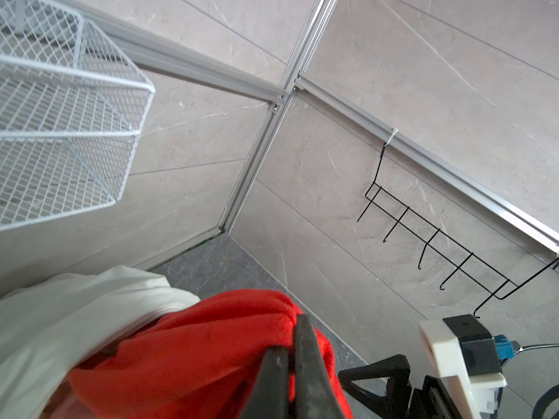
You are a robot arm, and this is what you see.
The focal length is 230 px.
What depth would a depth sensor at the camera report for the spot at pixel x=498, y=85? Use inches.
16.1 inches
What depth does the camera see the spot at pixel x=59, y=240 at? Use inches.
14.6 inches
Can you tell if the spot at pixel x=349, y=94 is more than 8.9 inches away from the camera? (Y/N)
Y
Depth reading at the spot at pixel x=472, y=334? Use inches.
7.0 inches
